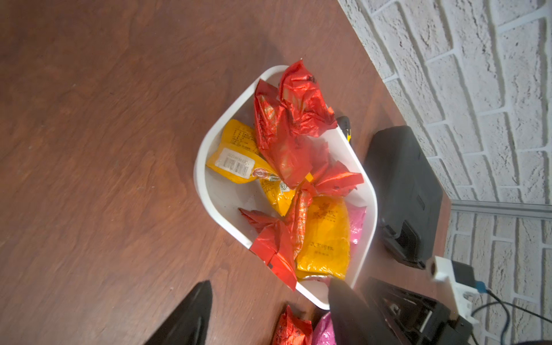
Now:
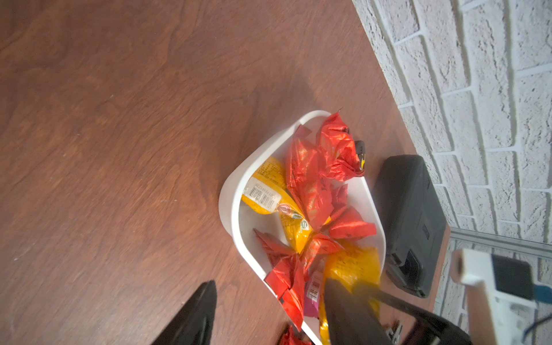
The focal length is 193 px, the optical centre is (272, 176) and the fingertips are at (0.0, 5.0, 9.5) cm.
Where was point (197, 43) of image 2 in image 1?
[159, 27]
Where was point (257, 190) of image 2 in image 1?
[230, 159]
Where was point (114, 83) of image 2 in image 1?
[75, 72]
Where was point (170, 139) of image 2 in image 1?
[140, 125]
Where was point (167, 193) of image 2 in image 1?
[143, 180]
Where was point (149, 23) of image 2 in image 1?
[105, 9]
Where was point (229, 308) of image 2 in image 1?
[222, 292]
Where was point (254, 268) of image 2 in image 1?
[240, 241]
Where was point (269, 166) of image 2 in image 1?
[240, 133]
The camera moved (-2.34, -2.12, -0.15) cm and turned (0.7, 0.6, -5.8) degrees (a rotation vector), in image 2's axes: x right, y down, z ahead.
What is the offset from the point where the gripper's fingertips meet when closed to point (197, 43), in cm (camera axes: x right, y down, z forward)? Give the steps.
Same point in image 1: (159, 27)
Lens distortion: small
Without the rotation = (159, 27) rotated by (-0.7, -0.6, 5.8) degrees = (173, 19)
Disparity in x = 173 − 197 = -24 px
Pixels from centre = 173 − 272 = -99 px
Depth = (focal length × move right − pixels from centre × move ahead) / disparity = (193 × (-2.34) − (-99) × (-0.15)) / (-24) = (-451.62 − 14.85) / (-24) = -466.47 / (-24) = 19.4 cm
Right of the camera ≈ -7.5 cm
Down from the camera ≈ -12.5 cm
From the fingertips = (right, down, depth) − fingertips = (-7.5, -12.5, 19.4) − (0.0, 5.0, 9.5) = (-7.5, -17.5, 9.9) cm
Would closing now pinch that exact spot? no
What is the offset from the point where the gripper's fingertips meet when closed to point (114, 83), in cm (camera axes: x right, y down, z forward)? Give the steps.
Same point in image 1: (75, 72)
Lens distortion: small
Without the rotation = (75, 72) rotated by (-0.7, -0.6, 5.8) degrees = (84, 54)
Disparity in x = 84 − 114 = -30 px
Pixels from centre = 84 − 272 = -188 px
Depth = (focal length × move right − pixels from centre × move ahead) / disparity = (193 × (-2.34) − (-188) × (-0.15)) / (-30) = (-451.62 − 28.2) / (-30) = -479.82 / (-30) = 16.0 cm
Right of the camera ≈ -13.1 cm
Down from the camera ≈ -7.3 cm
From the fingertips = (right, down, depth) − fingertips = (-13.1, -7.3, 16.0) − (0.0, 5.0, 9.5) = (-13.1, -12.3, 6.5) cm
Would closing now pinch that exact spot? no
